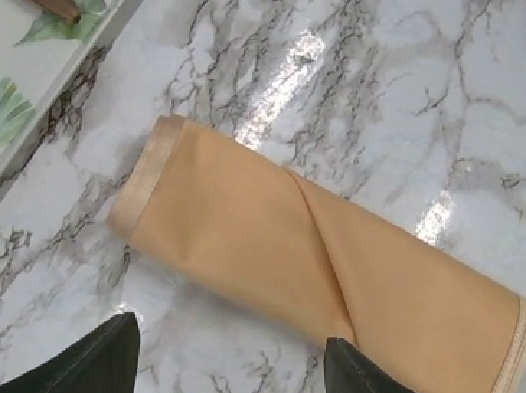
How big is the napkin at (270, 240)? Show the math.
Actual span ≈ 23.9 cm
Edge pixels: (134, 169), (520, 371)
Apparent span = √((520 - 134)² + (371 - 169)²) = 436 px
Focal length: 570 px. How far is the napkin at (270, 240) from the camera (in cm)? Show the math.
Distance from the camera = focal length × actual span / apparent span = 570 × 23.9 / 436 = 31.2 cm
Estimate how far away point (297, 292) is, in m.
0.315
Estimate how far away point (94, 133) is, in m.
0.330
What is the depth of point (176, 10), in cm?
34.1
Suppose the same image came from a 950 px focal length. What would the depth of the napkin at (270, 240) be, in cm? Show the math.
Distance from the camera = focal length × actual span / apparent span = 950 × 23.9 / 436 = 52.1 cm
